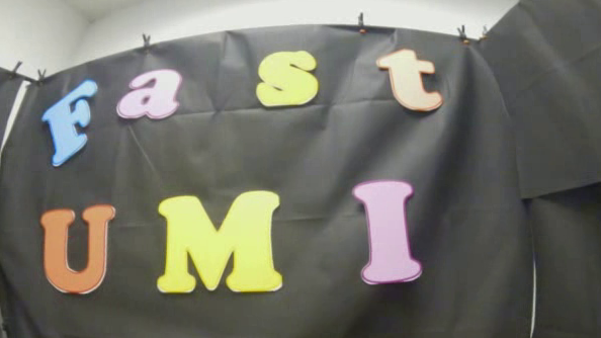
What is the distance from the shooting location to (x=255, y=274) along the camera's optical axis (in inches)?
32.48

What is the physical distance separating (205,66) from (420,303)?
3.774 ft

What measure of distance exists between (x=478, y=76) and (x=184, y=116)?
3.706 feet

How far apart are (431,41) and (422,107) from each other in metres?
0.437

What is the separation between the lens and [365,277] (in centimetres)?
83.0

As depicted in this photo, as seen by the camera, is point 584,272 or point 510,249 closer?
point 584,272

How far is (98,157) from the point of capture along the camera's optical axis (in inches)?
37.17

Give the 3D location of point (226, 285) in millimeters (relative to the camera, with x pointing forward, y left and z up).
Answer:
(811, 206, -352)

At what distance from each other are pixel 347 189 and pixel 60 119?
1065 millimetres

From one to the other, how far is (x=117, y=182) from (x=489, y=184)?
120.4 cm

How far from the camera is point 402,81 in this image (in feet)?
3.715

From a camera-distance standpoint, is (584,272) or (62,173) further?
(62,173)

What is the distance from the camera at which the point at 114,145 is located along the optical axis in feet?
3.184

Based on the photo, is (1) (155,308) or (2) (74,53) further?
(2) (74,53)

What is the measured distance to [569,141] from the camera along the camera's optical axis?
76.8 cm

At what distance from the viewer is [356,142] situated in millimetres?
1010

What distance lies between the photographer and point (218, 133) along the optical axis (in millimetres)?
1025

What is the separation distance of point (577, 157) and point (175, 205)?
122.5cm

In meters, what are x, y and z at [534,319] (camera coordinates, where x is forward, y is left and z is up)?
(0.743, -0.773, -0.489)

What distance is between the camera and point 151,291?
77.2 cm

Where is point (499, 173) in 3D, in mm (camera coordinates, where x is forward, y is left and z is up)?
(974, -675, 24)
